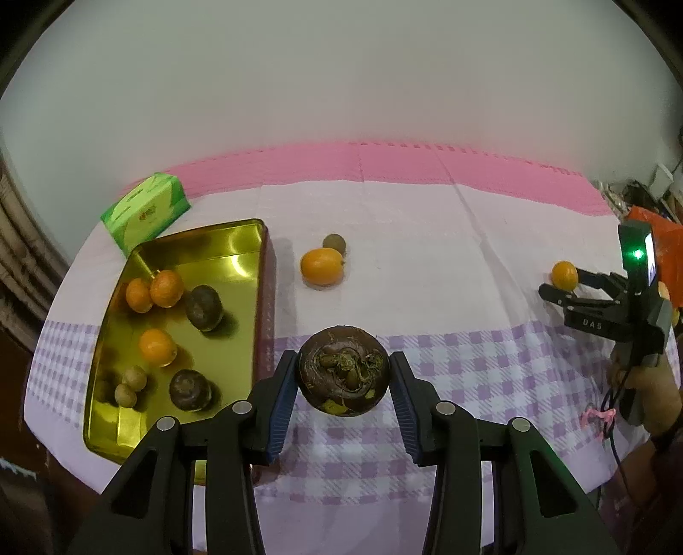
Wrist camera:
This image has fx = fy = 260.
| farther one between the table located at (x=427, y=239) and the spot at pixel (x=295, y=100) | The spot at pixel (x=295, y=100). |
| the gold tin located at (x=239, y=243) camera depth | 0.27 metres. |
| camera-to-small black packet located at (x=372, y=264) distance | Can't see any small black packet. |
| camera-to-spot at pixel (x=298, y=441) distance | 0.17 metres. |
